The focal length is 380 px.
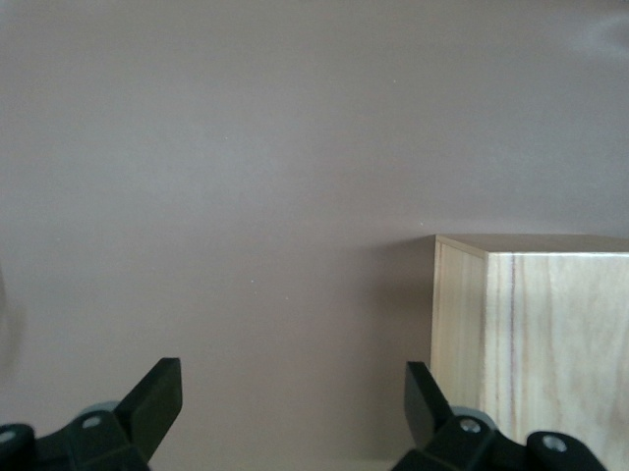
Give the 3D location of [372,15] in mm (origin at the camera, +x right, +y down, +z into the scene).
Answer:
(88, -358, 601)

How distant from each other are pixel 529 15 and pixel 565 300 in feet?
1.510

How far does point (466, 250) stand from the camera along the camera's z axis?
0.499 m

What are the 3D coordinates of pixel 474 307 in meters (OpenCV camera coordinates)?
(0.192, 0.084, 0.466)

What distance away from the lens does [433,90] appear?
61.2 cm

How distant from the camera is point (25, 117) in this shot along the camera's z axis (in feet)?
2.069

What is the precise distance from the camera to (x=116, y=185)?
0.638 metres

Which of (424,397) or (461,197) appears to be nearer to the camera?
(424,397)

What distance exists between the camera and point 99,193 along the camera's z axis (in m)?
0.641

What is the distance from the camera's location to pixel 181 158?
24.86 inches

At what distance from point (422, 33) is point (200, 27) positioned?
0.355 m

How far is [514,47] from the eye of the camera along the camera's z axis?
60.2cm

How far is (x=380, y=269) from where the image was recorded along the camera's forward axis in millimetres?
643

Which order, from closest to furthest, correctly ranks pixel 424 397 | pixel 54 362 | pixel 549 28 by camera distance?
pixel 424 397, pixel 549 28, pixel 54 362

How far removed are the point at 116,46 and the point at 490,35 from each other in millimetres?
604

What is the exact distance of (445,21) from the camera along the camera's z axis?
0.600 metres

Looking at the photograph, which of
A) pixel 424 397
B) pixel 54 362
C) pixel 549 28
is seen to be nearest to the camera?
pixel 424 397

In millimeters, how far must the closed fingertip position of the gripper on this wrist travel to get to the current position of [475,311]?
361

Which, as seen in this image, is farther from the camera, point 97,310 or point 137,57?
point 97,310

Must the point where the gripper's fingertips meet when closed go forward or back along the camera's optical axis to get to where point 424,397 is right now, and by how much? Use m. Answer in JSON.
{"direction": "back", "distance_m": 0.039}

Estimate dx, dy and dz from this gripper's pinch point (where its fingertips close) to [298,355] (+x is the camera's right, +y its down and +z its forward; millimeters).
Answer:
(-23, 139, 497)

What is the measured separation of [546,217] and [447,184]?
17.5 cm

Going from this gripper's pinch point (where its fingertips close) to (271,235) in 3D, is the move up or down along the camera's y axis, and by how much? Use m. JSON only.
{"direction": "up", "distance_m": 0.070}

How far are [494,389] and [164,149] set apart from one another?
595 mm

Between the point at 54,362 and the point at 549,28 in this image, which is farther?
the point at 54,362

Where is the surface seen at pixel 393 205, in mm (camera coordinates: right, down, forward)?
(126, -57, 632)

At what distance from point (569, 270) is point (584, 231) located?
26.6cm
